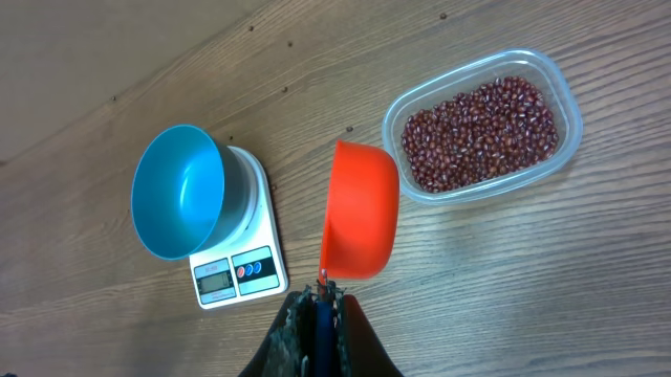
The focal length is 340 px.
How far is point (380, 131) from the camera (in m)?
0.42
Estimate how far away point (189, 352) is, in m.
0.50
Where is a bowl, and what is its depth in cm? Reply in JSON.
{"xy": [520, 62], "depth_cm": 29.7}
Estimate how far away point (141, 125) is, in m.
0.63
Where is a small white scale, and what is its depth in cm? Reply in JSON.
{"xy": [238, 272], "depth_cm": 46.0}
